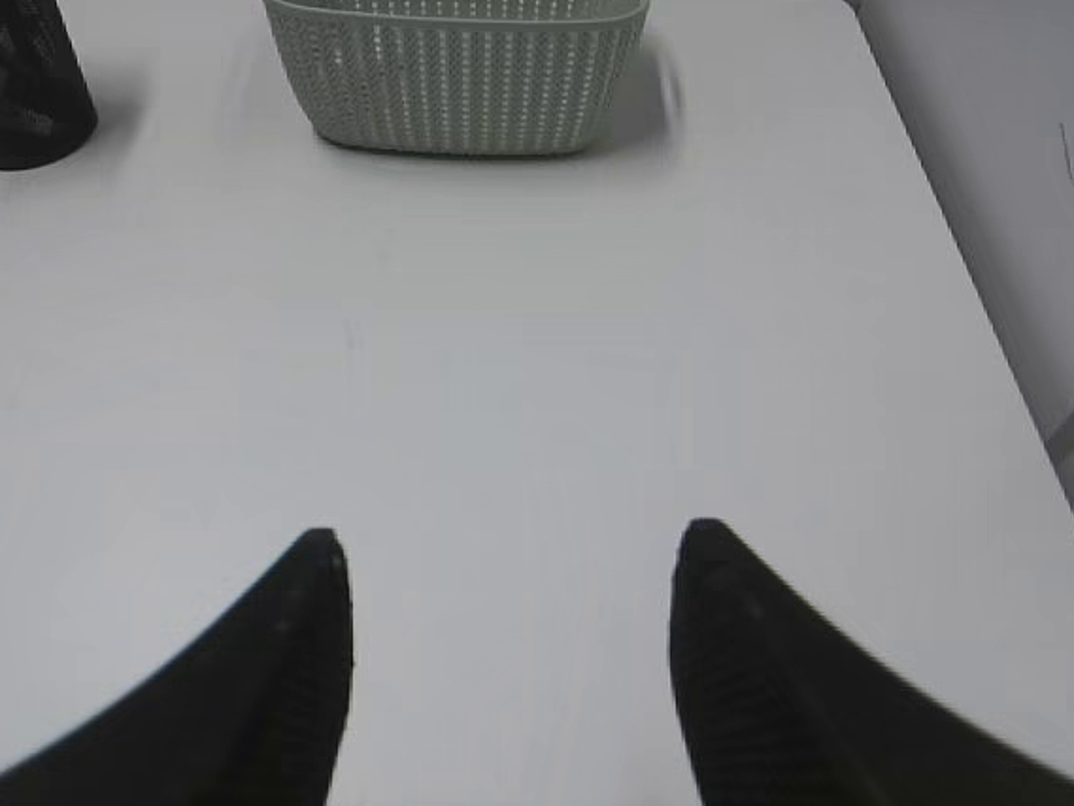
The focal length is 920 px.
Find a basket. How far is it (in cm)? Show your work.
Location: (423, 70)
Edge pixels: (287, 70), (620, 70)
Span in the image = 620 - 287 = 333 px
True span ≈ 16.9 cm
Depth = focal length × true span / span in the image = 920 × 16.9 / 333 = 46.7 cm
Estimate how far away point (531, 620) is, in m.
0.347
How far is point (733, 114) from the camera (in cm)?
54.9
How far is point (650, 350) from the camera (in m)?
0.432
